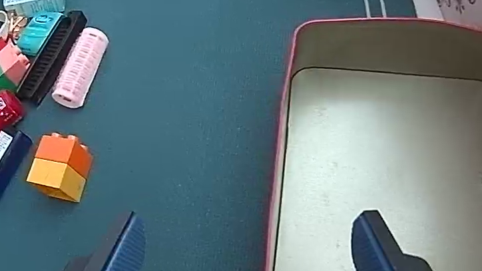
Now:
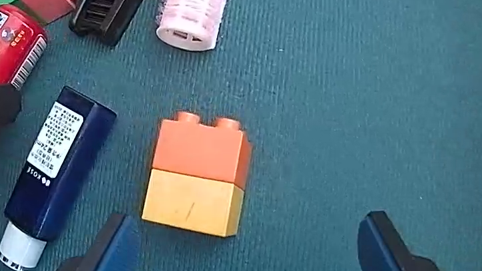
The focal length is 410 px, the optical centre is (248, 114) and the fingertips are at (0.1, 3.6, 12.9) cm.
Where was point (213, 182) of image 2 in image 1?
[58, 163]
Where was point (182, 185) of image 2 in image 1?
[45, 164]
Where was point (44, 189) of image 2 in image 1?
out of view
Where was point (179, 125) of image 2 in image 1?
[50, 138]
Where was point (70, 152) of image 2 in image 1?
[4, 155]
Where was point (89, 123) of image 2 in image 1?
[16, 141]
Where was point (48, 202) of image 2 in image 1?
out of view
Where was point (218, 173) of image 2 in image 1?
[60, 159]
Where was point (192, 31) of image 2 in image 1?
[67, 96]
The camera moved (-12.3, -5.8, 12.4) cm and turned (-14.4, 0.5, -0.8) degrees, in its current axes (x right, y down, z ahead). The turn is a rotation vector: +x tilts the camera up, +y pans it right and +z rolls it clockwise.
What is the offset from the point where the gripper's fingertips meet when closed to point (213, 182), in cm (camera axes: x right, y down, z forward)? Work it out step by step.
Match in image 1: (58, 163)
Lens distortion: too large to triangulate
Depth by eye ≈ 14.1 cm
Right of the camera = (x − centre x) × depth / focal length = (213 − 248) × 14.1 / 410 = -1.2 cm
Down from the camera = (y − centre y) × depth / focal length = (182 − 114) × 14.1 / 410 = 2.3 cm
Offset = (right, down, depth) − fingertips = (-1.2, 2.3, 14.1) − (0.1, 3.6, 12.9) = (-1.3, -1.3, 1.2) cm
Between the fingers? maybe
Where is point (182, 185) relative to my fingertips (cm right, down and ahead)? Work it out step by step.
Match in image 1: (45, 164)
Lens distortion: too large to triangulate
Depth by eye ≈ 14.2 cm
Right of the camera = (x − centre x) × depth / focal length = (182 − 248) × 14.2 / 410 = -2.3 cm
Down from the camera = (y − centre y) × depth / focal length = (185 − 114) × 14.2 / 410 = 2.5 cm
Offset = (right, down, depth) − fingertips = (-2.3, 2.5, 14.2) − (0.1, 3.6, 12.9) = (-2.4, -1.1, 1.3) cm
Between the fingers? no
